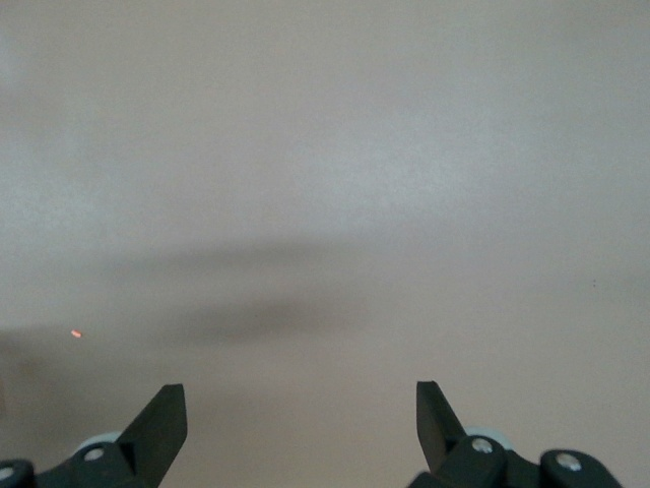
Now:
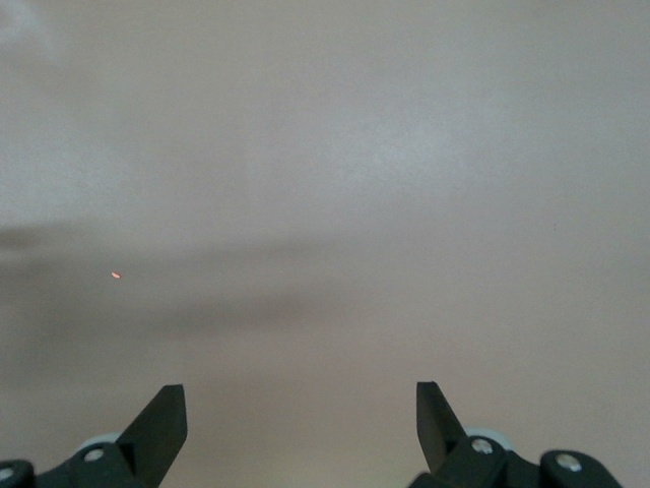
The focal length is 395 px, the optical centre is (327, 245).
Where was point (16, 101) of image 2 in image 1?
out of view
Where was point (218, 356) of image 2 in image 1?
[192, 433]
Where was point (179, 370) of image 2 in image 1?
hidden
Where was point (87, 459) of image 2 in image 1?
on the gripper
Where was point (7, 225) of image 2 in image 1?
out of view
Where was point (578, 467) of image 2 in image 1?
on the gripper
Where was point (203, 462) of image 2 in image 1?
out of view
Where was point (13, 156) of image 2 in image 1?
out of view
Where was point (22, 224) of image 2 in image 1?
out of view
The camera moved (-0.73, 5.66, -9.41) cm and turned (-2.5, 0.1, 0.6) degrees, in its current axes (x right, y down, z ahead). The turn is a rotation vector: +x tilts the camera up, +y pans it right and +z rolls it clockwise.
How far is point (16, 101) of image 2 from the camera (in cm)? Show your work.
Same point in image 1: out of view, so can't triangulate
Depth by eye ≈ 59.9 cm
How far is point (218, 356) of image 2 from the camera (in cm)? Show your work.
Same point in image 1: (192, 433)
Lens distortion: small
Without the rotation = (192, 433) rotated by (2.5, -0.1, -0.6) degrees = (196, 414)
Disparity in y = 414 − 356 = 58 px
Pixels from centre = 414 − 245 = 169 px
Depth = (focal length × move down − pixels from centre × move ahead) / disparity = (395 × 5.66 − 169 × (-9.41)) / 58 = (2235.7 − (-1590.29)) / 58 = 3825.99 / 58 = 66.0 cm
